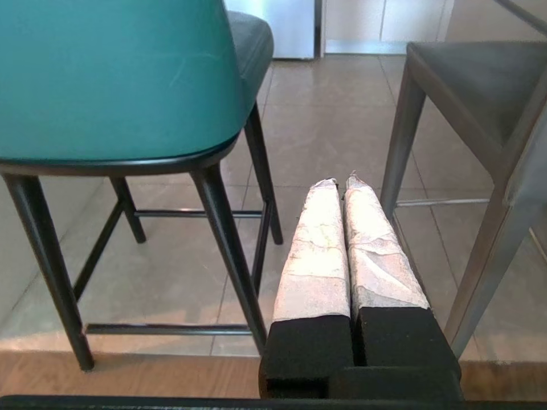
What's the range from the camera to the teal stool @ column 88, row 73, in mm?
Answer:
351 mm
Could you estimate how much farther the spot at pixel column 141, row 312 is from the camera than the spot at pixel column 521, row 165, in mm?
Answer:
569 mm
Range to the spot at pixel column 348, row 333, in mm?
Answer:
73 mm
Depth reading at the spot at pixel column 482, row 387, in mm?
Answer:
740 mm
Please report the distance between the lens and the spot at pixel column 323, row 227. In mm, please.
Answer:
105 mm
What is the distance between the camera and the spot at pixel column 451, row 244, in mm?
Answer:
1040 mm
